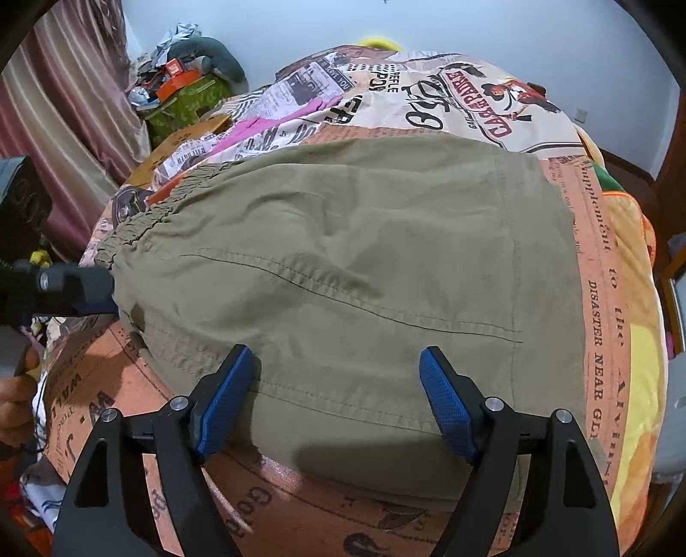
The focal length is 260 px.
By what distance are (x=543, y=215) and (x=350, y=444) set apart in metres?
0.22

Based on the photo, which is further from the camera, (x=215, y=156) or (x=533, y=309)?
(x=215, y=156)

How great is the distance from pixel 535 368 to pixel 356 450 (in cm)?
10.2

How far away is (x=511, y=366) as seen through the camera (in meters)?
0.11

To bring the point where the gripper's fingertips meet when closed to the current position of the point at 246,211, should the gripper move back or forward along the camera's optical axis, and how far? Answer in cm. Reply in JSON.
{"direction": "forward", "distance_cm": 4.5}

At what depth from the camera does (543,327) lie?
118 millimetres

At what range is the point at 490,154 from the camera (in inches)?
8.75

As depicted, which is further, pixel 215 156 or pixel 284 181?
pixel 215 156

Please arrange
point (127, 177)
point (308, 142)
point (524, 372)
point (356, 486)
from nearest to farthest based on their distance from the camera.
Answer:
point (356, 486) < point (524, 372) < point (308, 142) < point (127, 177)

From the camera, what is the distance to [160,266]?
14.6 cm

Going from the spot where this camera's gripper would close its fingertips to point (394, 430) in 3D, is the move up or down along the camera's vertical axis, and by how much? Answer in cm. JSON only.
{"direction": "down", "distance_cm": 2.0}

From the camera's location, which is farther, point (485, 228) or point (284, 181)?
point (284, 181)

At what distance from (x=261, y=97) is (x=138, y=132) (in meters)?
1.30

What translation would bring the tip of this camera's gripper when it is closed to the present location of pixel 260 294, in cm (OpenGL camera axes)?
(-3.9, 3.2, -0.1)

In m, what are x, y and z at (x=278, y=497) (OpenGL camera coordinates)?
(-0.022, -0.082, -0.076)

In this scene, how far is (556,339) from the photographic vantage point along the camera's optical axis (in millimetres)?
112

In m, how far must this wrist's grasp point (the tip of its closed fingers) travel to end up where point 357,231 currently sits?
0.08

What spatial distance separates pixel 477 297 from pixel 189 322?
155mm

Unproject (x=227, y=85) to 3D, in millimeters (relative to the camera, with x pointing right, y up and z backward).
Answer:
(-727, 1348, -1300)

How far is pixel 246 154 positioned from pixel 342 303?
345 mm

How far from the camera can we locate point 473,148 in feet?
0.75

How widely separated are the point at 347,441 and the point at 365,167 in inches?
8.46

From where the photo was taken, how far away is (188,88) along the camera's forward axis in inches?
41.02

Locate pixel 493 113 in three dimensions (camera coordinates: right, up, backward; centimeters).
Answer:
(26.7, 28.8, -31.8)

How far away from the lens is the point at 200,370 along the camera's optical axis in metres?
0.11

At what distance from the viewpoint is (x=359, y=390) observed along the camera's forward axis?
0.10 metres

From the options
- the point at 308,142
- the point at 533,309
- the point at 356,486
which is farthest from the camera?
the point at 308,142
